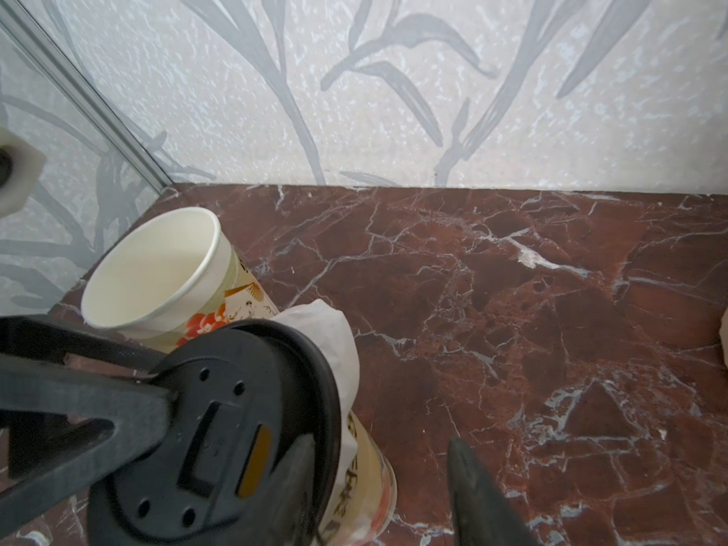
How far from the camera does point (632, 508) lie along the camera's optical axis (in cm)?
18.9

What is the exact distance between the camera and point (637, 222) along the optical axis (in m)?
0.303

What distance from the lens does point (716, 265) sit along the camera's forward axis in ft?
0.845

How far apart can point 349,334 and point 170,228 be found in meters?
0.164

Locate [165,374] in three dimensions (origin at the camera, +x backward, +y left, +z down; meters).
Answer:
(-0.117, 0.073, 0.035)

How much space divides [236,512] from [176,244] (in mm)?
192

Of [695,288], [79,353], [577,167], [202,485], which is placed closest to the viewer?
[202,485]

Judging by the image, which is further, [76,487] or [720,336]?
[720,336]

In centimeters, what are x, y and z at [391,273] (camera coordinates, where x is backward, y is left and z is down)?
(-35.7, -3.2, 0.0)

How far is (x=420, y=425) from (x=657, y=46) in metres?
0.376

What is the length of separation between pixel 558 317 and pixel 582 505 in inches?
5.29

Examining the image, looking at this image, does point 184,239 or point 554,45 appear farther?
point 554,45

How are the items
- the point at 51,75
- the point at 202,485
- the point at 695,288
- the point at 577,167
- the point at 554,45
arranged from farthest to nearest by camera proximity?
the point at 51,75 → the point at 577,167 → the point at 554,45 → the point at 695,288 → the point at 202,485

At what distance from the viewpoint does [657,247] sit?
28.3 centimetres

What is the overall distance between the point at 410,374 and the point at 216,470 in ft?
0.692

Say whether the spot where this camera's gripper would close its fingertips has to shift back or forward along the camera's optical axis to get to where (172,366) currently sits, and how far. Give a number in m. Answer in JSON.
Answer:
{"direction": "forward", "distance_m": 0.022}

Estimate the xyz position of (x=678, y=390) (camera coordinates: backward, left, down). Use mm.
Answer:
(-216, -234, 81)

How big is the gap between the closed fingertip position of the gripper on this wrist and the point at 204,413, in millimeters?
58

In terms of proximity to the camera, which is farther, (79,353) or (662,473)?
(662,473)

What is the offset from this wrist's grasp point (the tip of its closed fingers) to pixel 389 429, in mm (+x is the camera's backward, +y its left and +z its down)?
(-165, -17, 73)

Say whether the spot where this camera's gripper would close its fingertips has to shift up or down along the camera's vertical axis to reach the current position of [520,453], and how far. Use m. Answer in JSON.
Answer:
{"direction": "down", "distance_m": 0.075}

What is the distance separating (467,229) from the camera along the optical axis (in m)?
0.361

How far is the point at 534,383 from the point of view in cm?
24.7

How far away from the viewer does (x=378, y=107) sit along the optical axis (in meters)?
0.398

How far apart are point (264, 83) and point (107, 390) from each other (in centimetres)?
43.7

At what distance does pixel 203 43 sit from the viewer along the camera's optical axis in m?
0.420

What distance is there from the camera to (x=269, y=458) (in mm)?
87
